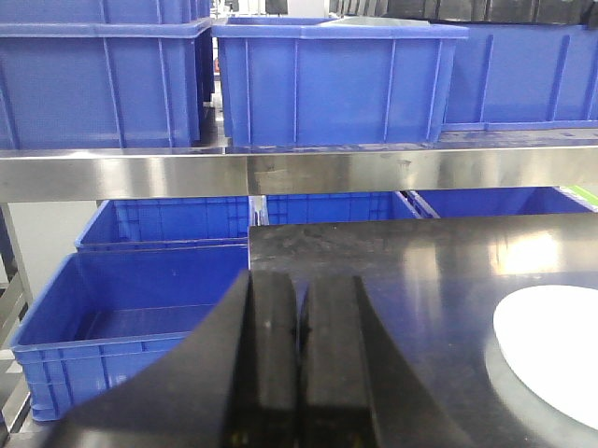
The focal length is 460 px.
> In three-dimensional space, how far apart are the shelf located at (327, 172) and the spot at pixel (440, 399)? Give it in cm.
34.0 centimetres.
> Which one is closer to the lens, the spot at pixel (413, 106) or the spot at pixel (440, 399), in this image?
The spot at pixel (440, 399).
> Could you work out the distance between the spot at pixel (524, 285) and the spot at pixel (398, 54)? Give it in cm.
34.7 centimetres.
